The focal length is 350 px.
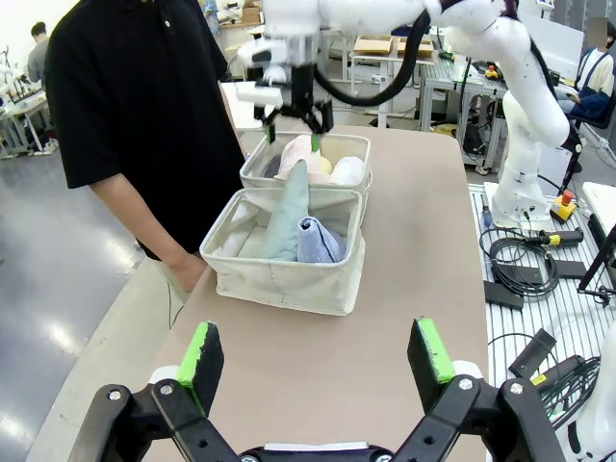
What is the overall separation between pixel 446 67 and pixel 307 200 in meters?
2.05

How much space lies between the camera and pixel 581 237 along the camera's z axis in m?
0.86

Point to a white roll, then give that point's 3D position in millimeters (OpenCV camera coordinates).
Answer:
[348, 170], at (102, -153, 825)

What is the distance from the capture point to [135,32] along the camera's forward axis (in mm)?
544

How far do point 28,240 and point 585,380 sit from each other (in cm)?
353.0

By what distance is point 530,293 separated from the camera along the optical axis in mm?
767

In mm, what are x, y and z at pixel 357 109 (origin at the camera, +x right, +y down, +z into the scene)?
(545, -1337, 3532)

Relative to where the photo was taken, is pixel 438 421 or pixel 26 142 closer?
pixel 438 421

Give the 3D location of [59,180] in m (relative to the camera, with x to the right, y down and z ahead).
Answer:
(-2.614, -0.573, 3.007)

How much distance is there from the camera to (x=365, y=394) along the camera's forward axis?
52.0 centimetres

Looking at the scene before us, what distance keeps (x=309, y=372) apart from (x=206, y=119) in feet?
1.90

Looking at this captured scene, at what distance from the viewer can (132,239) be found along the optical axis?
2245 millimetres

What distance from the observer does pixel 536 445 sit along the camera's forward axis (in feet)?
0.21

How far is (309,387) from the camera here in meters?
0.54

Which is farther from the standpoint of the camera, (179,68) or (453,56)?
(453,56)

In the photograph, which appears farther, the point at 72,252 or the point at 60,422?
the point at 72,252

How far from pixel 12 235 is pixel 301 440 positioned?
3342mm

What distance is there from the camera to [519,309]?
754mm
